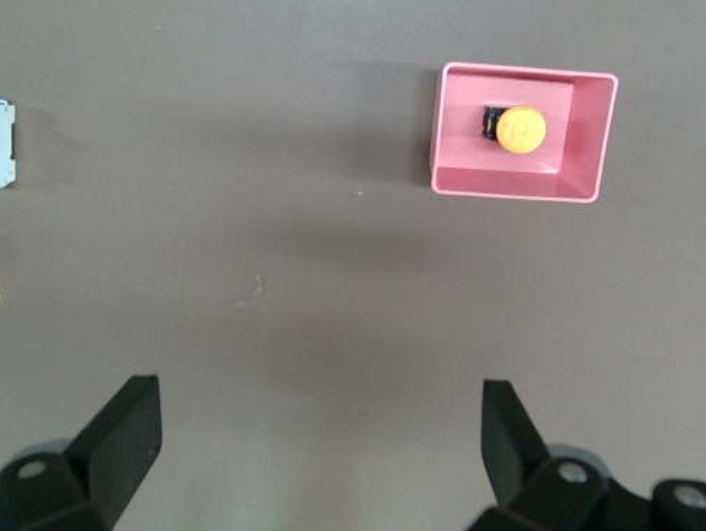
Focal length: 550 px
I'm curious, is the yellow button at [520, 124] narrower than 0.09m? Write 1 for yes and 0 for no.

1

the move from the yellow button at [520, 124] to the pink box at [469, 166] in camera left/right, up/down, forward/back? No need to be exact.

left 0.02m; down 0.03m; forward 0.09m

